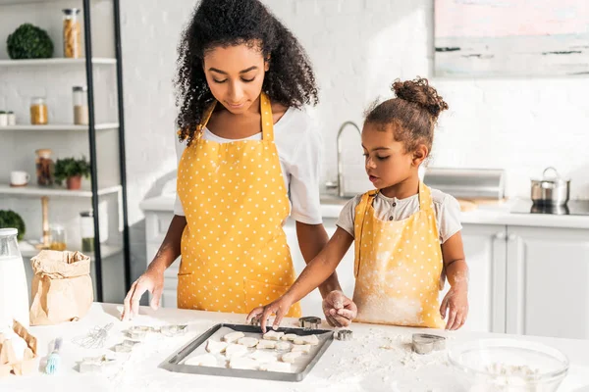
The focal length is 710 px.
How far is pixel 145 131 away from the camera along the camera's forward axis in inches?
149

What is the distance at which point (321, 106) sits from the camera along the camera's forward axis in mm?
3496

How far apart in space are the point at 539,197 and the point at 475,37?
0.81 meters

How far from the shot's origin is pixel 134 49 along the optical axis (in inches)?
147

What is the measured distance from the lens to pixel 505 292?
110 inches

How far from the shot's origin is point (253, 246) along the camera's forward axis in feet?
5.65

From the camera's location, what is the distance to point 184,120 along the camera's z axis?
181 centimetres

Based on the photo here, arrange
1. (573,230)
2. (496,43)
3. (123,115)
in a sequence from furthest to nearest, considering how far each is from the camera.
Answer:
(123,115) > (496,43) > (573,230)

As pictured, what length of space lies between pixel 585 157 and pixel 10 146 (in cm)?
305

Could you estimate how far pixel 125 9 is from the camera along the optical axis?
3734mm

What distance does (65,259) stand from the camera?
5.45 ft

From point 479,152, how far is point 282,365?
2289 millimetres

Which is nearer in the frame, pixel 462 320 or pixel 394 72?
pixel 462 320

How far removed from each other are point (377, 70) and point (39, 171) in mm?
1883

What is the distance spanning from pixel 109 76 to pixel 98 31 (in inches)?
9.8

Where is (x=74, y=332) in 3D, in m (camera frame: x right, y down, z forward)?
(-0.47, 0.29, 1.50)

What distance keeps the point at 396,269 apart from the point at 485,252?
51.6 inches

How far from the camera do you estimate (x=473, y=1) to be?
10.5 feet

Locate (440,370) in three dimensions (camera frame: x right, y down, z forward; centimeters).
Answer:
(25, 30, 123)

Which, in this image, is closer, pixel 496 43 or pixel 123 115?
pixel 496 43

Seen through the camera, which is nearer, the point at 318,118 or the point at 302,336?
the point at 302,336

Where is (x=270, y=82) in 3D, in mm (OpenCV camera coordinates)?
(-60, -282, 1769)

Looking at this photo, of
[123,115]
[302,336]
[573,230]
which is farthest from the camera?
[123,115]
